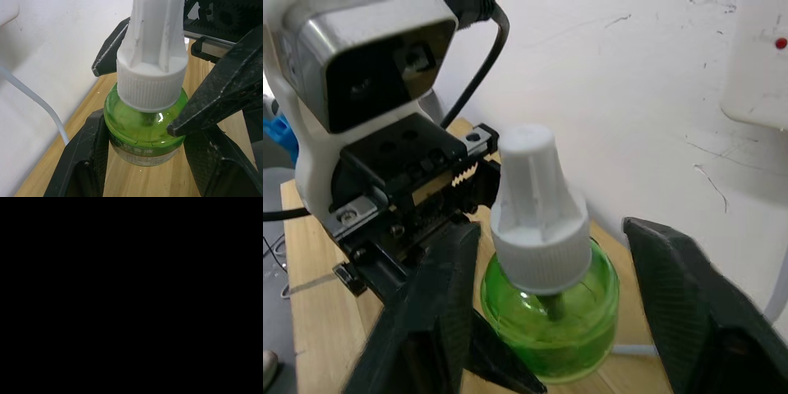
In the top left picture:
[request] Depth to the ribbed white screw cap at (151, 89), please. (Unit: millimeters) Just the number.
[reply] 54
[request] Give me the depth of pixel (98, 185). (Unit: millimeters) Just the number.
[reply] 64
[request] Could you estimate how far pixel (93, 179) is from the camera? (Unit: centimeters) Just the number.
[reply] 6.1
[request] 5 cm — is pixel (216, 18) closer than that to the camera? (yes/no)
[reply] No
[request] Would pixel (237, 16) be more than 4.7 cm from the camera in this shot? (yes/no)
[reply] Yes
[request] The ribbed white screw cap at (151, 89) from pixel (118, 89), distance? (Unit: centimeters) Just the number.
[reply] 1.5
